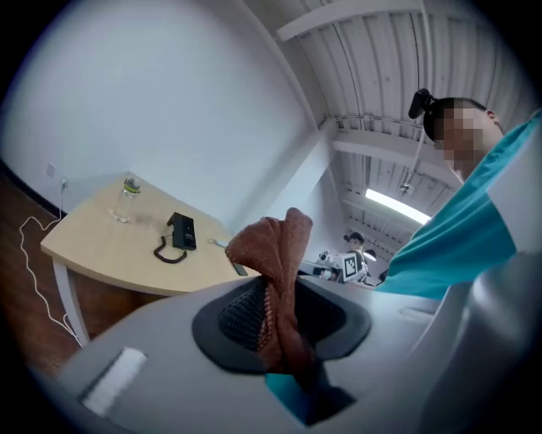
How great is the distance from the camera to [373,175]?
84.05 inches

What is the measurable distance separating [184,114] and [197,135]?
208 millimetres

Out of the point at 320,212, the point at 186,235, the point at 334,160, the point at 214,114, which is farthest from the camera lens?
the point at 320,212

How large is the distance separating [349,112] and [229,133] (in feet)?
5.58

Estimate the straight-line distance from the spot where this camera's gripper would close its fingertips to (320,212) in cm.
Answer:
311.7

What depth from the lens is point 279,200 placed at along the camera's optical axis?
1.56 meters

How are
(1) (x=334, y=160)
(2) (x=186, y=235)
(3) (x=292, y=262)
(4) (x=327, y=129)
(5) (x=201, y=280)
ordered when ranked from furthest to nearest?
(1) (x=334, y=160) → (4) (x=327, y=129) → (2) (x=186, y=235) → (5) (x=201, y=280) → (3) (x=292, y=262)

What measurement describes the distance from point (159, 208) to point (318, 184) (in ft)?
8.36

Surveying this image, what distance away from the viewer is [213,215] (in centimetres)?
133.4

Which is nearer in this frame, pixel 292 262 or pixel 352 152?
pixel 292 262

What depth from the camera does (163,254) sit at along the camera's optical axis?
40.2cm

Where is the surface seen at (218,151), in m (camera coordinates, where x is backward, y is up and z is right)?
(-1.082, 0.614, -0.508)

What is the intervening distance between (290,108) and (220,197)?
139.1 cm

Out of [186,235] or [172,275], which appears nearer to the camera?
[172,275]

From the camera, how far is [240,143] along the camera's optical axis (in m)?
1.18

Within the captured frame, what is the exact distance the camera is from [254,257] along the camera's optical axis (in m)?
0.10

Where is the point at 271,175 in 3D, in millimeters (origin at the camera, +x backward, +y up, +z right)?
(-1610, 533, -18)

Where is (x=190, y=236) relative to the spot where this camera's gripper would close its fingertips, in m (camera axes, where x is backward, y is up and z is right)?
(-0.465, -0.051, -0.423)

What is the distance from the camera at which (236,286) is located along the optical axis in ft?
0.28

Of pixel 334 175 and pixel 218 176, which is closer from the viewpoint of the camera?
pixel 218 176

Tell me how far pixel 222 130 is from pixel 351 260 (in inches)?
52.83

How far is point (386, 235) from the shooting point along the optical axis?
3569 mm

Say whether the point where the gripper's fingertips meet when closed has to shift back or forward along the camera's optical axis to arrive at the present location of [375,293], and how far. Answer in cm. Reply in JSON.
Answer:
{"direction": "back", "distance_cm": 5.0}

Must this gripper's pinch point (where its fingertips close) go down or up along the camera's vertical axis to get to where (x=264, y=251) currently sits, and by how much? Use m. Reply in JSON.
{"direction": "up", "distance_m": 0.025}

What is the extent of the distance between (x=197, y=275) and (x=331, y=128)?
2305 millimetres

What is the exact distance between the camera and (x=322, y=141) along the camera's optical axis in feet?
5.30

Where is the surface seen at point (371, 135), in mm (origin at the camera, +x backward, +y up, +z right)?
(-1374, 1155, 1401)
